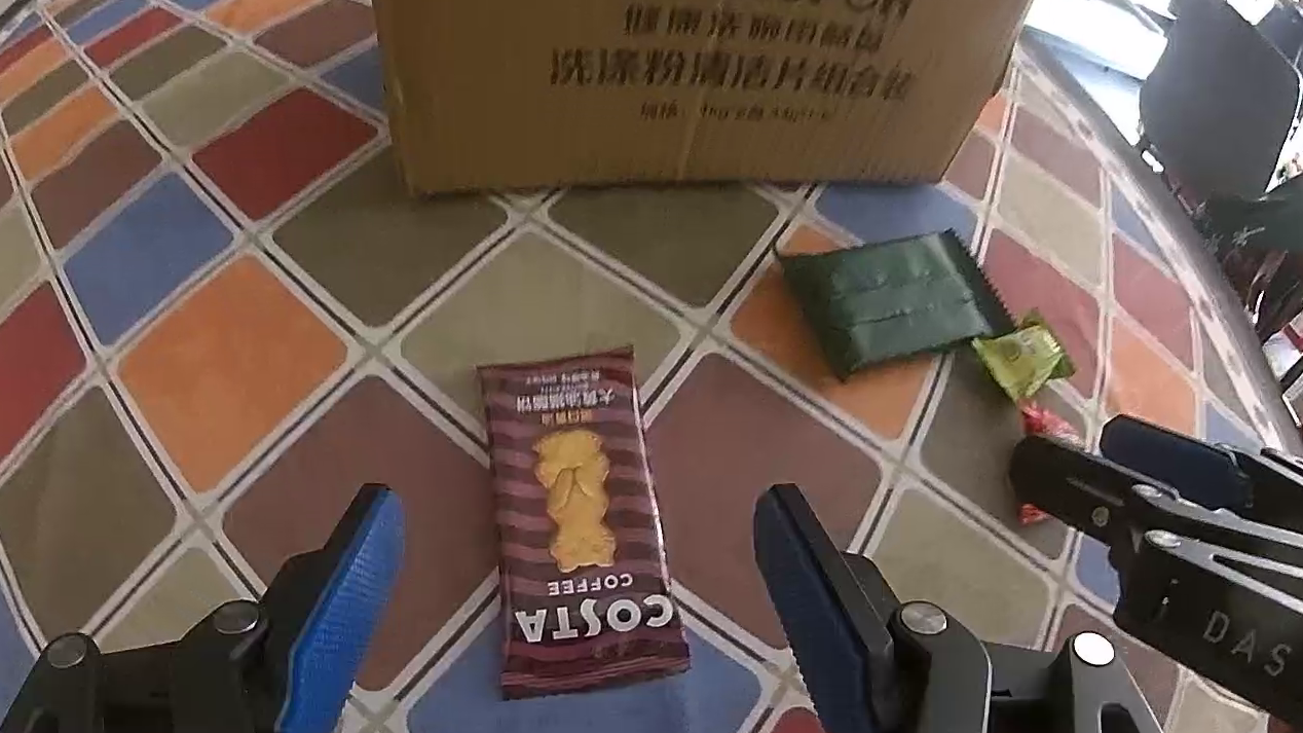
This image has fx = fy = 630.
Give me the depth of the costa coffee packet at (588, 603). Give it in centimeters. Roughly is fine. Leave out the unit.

14

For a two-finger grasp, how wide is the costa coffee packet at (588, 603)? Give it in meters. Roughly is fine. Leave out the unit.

0.04

